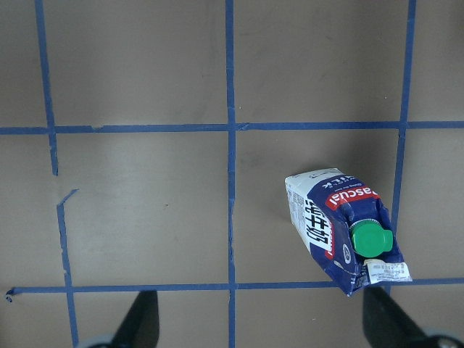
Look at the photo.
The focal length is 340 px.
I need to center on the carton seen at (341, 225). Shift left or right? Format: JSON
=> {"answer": "right"}
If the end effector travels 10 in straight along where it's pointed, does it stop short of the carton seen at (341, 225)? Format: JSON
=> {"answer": false}
